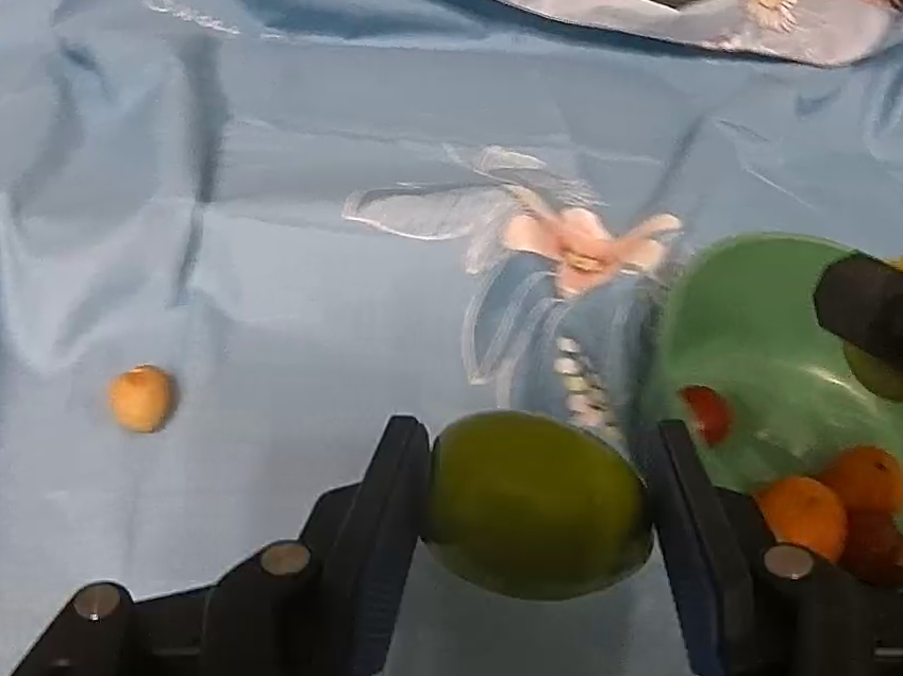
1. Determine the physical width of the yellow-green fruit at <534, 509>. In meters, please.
about 0.036 meters
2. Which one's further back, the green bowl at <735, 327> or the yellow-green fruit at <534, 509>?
the green bowl
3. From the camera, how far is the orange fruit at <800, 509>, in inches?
about 8.9 inches
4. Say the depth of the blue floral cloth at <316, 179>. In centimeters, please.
about 34.6 centimeters
